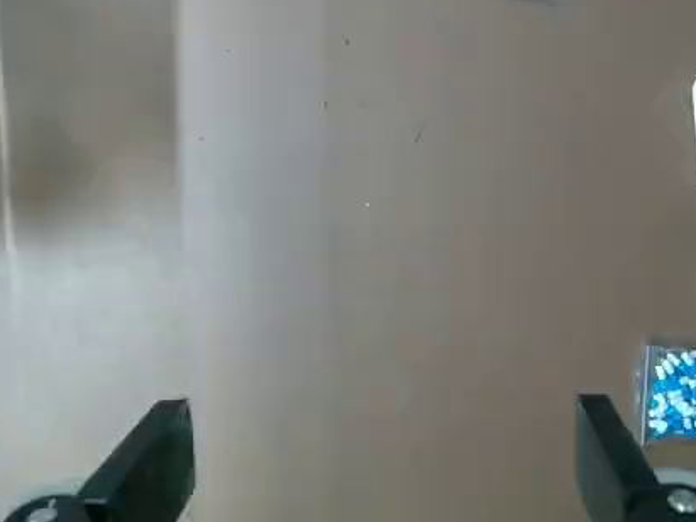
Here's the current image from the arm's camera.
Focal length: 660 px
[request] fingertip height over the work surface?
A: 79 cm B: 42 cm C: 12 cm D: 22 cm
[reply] B
